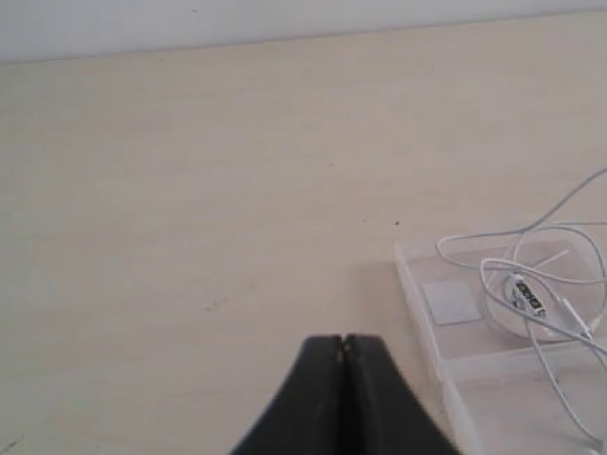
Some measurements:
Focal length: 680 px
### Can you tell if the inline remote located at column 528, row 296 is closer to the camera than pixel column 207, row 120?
yes

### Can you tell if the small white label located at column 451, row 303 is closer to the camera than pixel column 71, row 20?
yes

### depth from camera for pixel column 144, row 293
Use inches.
approx. 17 inches

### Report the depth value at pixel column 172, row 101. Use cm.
approx. 63 centimeters

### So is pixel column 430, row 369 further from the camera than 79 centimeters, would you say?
no

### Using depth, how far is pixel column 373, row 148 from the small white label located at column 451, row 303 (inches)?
approx. 7 inches

